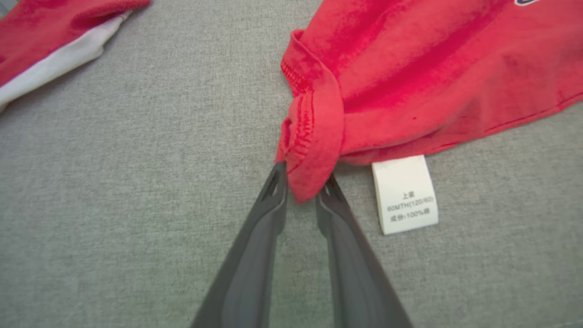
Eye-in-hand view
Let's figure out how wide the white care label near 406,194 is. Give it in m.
I'd put it at 0.026 m.
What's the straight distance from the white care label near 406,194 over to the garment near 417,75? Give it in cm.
My estimate is 6.2 cm.
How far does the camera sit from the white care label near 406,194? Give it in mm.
Maybe 98 mm.
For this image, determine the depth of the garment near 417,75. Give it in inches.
4.5 in or so.
